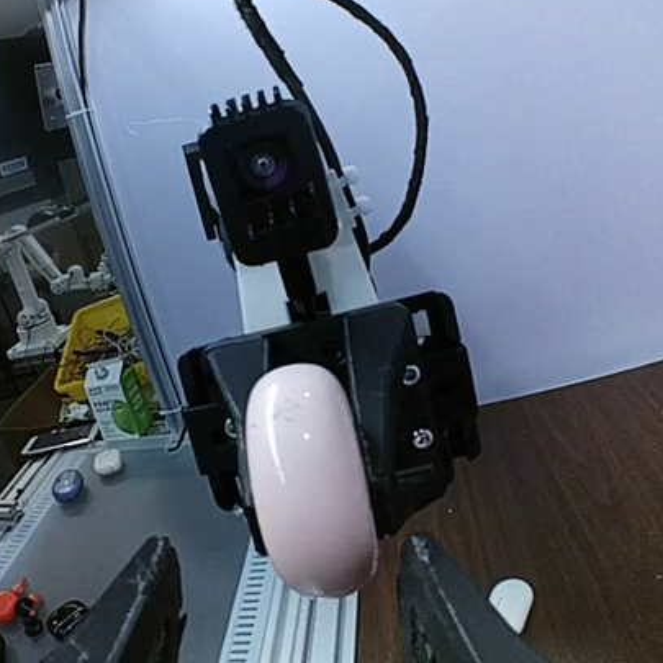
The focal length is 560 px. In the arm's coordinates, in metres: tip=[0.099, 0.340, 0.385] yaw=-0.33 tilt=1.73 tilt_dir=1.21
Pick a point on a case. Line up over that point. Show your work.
Case: at (311, 480)
Where the gripper would land: (290, 564)
Error right in the image: about 0.007 m
Error up in the image: about 0.004 m
Image right, in the arm's axes = (cos(yaw), sin(yaw)) = (cos(-0.33), sin(-0.33)) = (0.946, -0.324)
Image up, in the arm's axes = (-sin(yaw), cos(yaw)) = (0.324, 0.946)
Move = error right * image right + error up * image up = 0.007 * (0.946, -0.324) + 0.004 * (0.324, 0.946) = (0.008, 0.002) m
Target = tip + move = (0.099, 0.340) + (0.008, 0.002) = (0.107, 0.342) m
Distance to move = sqrt(0.008^2 + 0.002^2) = 0.008 m
Lined up before moving (within 0.02 m)? 0.008 < 0.02, so yes
